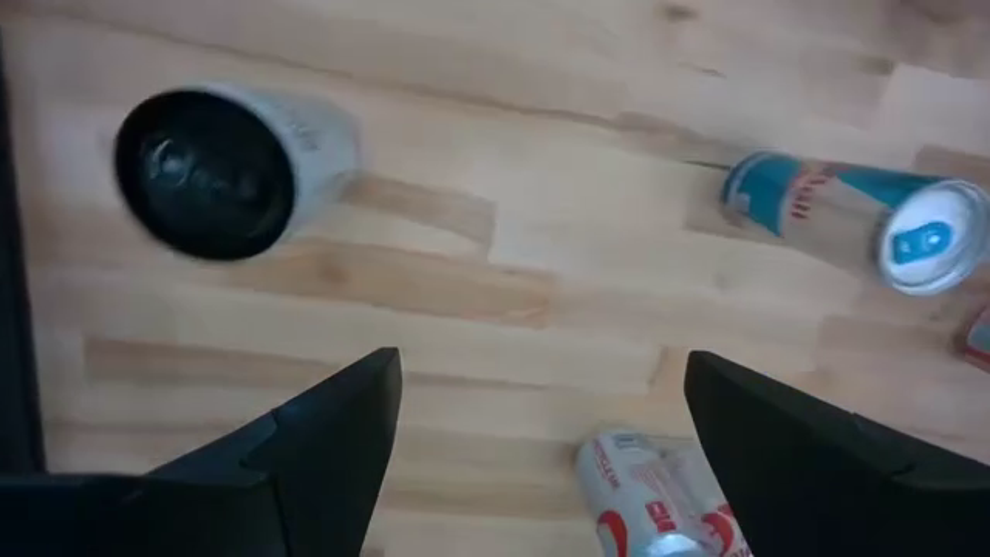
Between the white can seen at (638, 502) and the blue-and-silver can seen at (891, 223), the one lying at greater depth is the white can.
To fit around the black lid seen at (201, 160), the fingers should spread 52mm.
